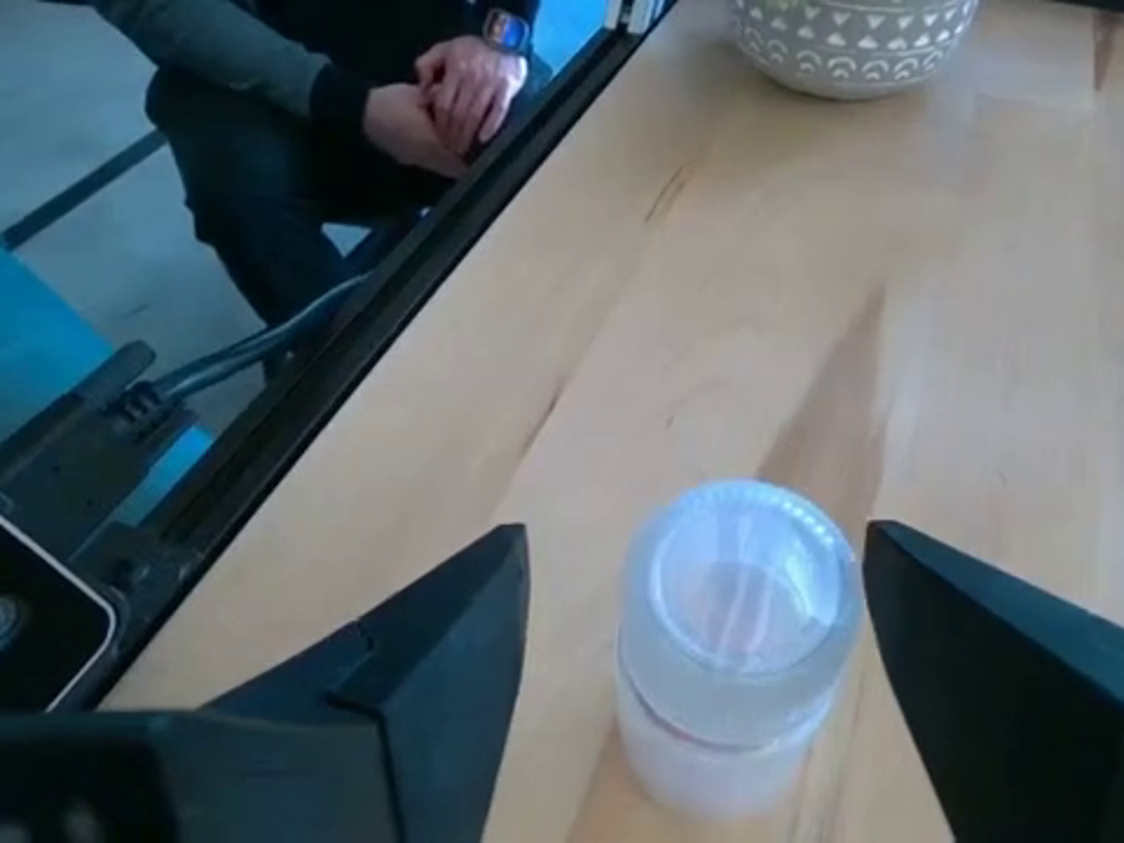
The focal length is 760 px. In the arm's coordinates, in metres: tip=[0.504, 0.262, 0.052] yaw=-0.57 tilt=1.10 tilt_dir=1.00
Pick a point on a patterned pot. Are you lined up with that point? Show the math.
Patterned pot: pixel (853, 36)
Where the gripper would land if lowered straight down: (711, 551)
Error right in the image ≈ 0.062 m
Error up in the image ≈ 0.213 m
Image right, in the arm's axes = (cos(yaw), sin(yaw)) = (cos(-0.57), sin(-0.57)) = (0.842, -0.540)
Image up, in the arm's axes = (-sin(yaw), cos(yaw)) = (0.540, 0.842)
Move = error right × image right + error up × image up = 0.062 × (0.842, -0.540) + 0.213 × (0.540, 0.842) = (0.167, 0.146) m
New position = tip + move = (0.504, 0.262) + (0.167, 0.146) = (0.671, 0.408) m
Length of the move = √(0.167² + 0.146²) = 0.222 m
Lined up (within 0.02 m)? 0.222 ≥ 0.02, so no
